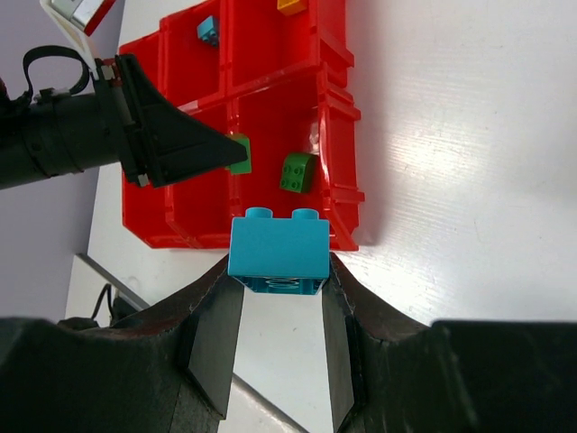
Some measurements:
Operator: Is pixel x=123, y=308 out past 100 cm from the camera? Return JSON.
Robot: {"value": false}
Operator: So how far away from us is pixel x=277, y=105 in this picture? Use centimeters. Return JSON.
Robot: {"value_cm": 39.6}
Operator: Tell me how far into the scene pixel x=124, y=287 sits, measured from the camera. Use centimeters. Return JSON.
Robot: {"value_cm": 67.3}
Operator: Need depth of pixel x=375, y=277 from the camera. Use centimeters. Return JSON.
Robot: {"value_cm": 37.0}
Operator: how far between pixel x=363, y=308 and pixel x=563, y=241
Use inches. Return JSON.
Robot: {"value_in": 10.7}
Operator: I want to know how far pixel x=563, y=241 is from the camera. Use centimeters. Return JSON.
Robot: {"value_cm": 27.7}
